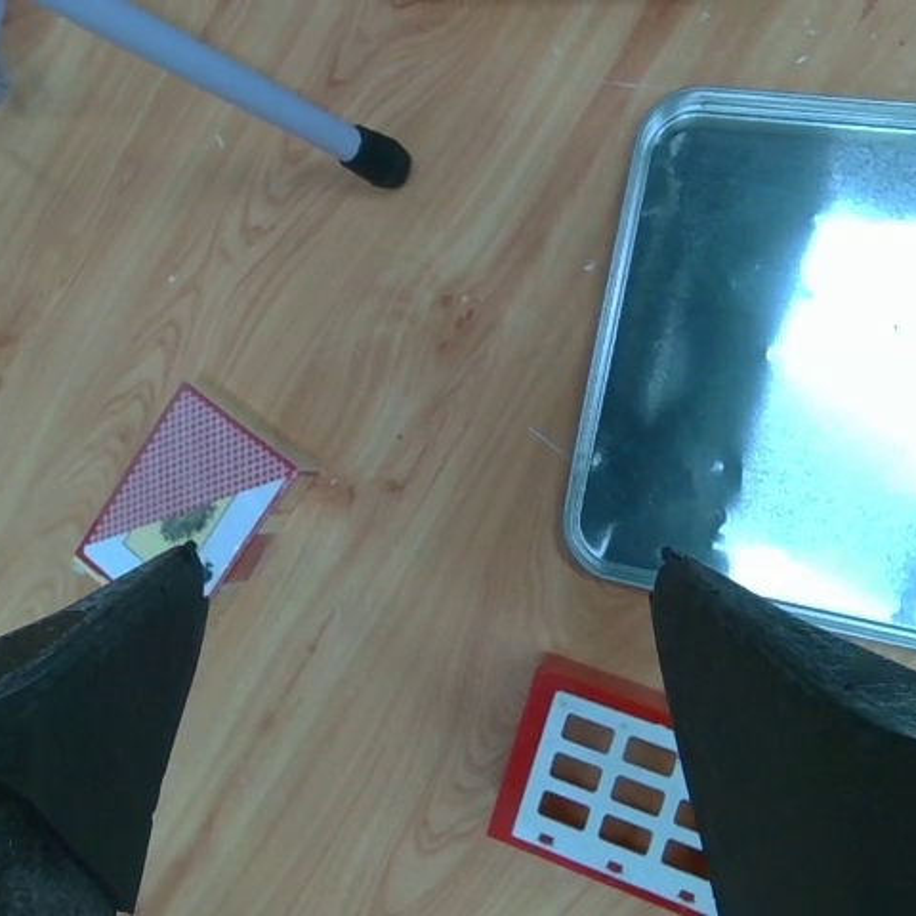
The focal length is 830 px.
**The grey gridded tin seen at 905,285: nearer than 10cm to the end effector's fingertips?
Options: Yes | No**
No

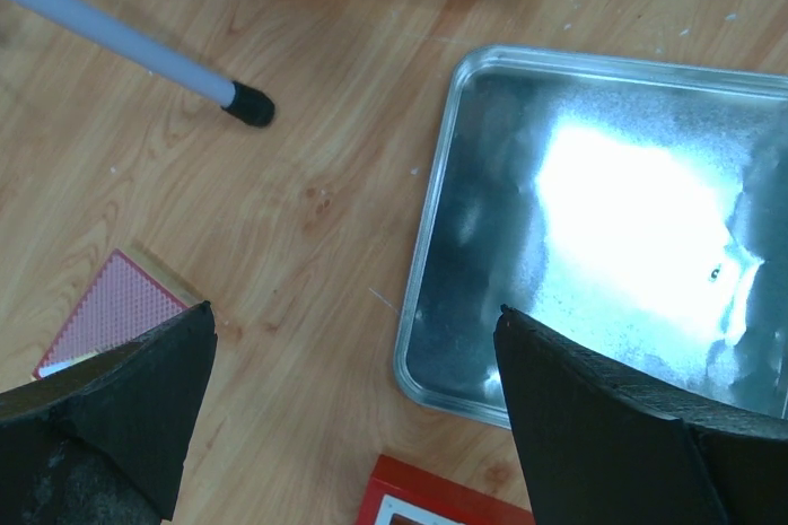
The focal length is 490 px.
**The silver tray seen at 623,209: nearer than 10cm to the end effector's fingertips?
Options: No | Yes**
No

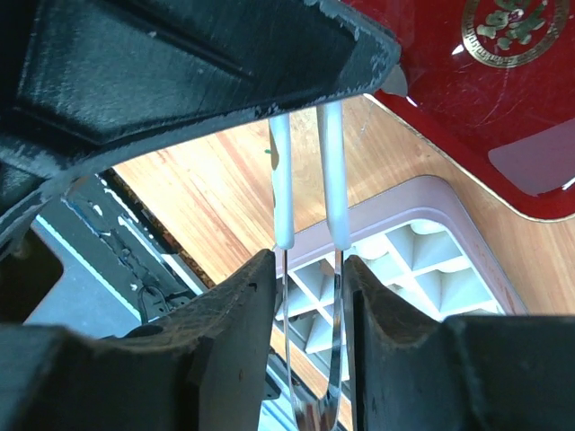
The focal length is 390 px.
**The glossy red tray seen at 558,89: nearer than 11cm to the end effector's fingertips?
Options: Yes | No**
No

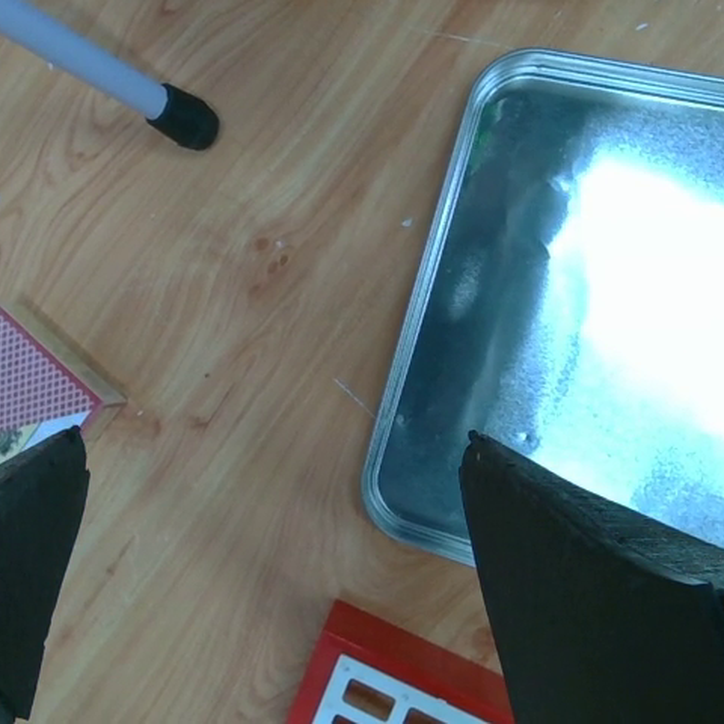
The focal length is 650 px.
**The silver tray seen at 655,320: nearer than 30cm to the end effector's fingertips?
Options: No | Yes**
Yes

